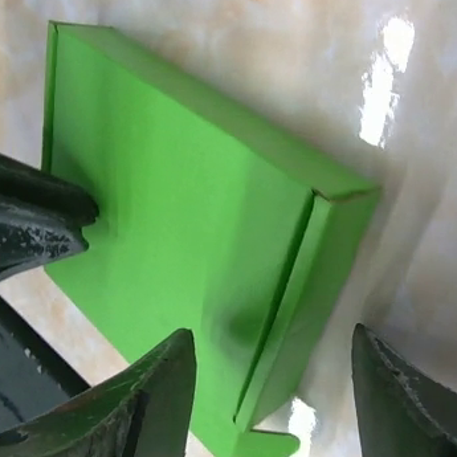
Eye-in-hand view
1. Whether the bright green die-cut card box at <227, 233> is to the gripper's right.
no
2. Question for the scene: gripper goes 0.035 m ahead in its facing direction — is the bright green die-cut card box at <227, 233> still beyond it?
no
